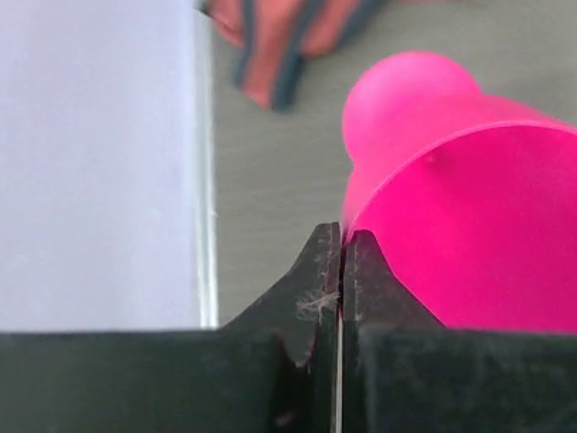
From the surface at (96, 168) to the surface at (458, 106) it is 425 mm.
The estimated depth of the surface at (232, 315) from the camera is 516 mm.
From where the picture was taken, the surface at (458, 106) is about 142 mm away.
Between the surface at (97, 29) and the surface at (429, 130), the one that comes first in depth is the surface at (429, 130).
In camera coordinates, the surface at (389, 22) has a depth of 451 mm.
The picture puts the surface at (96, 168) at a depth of 510 mm.
